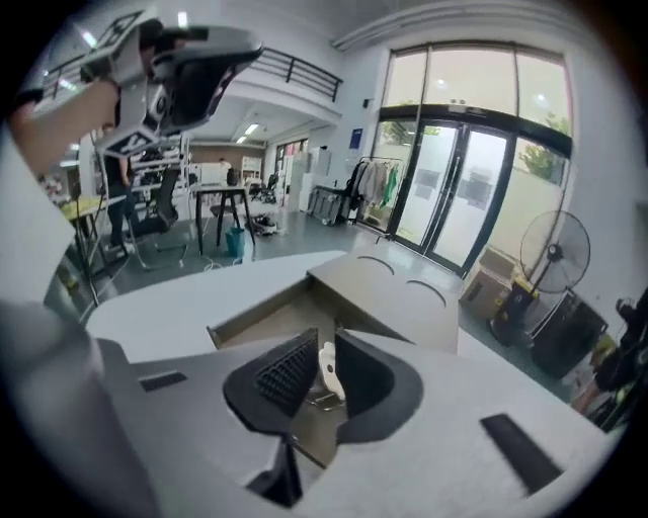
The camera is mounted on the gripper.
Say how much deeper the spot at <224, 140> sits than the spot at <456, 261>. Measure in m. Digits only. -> 3.34
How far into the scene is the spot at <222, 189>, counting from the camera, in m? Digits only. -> 1.44
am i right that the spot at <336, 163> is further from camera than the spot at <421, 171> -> yes
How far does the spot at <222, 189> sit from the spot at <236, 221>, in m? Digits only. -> 0.50
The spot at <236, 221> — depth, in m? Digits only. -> 1.86
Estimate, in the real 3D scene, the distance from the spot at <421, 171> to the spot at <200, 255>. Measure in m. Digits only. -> 3.80
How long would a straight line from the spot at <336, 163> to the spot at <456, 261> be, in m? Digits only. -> 3.55
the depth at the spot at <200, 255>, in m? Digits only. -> 1.53
